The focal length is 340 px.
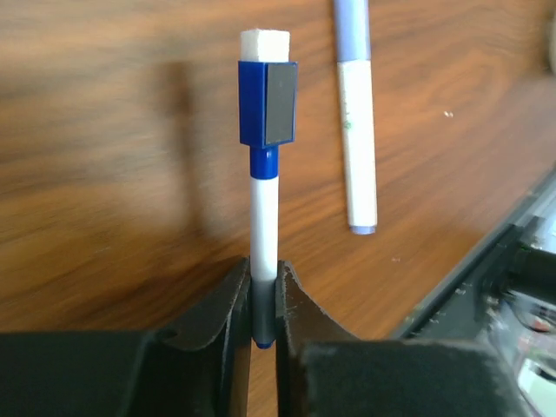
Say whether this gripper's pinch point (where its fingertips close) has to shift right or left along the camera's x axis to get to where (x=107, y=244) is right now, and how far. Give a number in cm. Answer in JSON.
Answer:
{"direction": "left", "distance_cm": 4.9}

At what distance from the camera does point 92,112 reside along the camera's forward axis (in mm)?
98

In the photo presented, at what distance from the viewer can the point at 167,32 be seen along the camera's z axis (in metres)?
0.105

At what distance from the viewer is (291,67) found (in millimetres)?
88

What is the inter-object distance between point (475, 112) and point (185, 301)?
10.52 inches

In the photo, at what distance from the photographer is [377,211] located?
0.213 m

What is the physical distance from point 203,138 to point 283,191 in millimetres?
47

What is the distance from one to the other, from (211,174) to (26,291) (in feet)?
0.224

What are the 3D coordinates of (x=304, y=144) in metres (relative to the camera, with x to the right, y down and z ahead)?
(0.010, -0.031, 0.157)

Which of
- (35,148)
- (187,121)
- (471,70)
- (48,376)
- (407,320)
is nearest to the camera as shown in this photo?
(48,376)

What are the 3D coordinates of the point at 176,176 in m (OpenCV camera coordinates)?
(-0.038, -0.012, 0.120)

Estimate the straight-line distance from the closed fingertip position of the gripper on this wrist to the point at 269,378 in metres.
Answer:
0.076

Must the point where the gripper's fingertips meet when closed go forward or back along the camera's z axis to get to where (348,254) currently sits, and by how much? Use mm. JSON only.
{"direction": "forward", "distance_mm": 56}

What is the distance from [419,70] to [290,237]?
131 mm

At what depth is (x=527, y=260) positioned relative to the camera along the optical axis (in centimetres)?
42.2

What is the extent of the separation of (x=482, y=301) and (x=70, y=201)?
45.6 centimetres

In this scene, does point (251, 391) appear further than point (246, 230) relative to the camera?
Yes

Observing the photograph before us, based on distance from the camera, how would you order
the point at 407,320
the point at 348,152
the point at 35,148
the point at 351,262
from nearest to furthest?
the point at 35,148 < the point at 348,152 < the point at 351,262 < the point at 407,320

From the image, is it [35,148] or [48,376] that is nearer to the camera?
[48,376]

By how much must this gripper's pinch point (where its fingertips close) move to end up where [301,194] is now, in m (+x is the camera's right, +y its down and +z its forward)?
(0.017, -0.033, 0.015)

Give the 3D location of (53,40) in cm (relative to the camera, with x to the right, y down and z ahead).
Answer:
(-6.0, -4.5, 8.8)

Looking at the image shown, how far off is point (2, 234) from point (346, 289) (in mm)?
173

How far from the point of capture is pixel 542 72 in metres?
0.361

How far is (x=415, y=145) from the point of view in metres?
0.224

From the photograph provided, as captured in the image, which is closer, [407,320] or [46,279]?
[46,279]

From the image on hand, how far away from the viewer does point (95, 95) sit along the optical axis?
3.82 inches

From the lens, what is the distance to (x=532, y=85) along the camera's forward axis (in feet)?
1.149
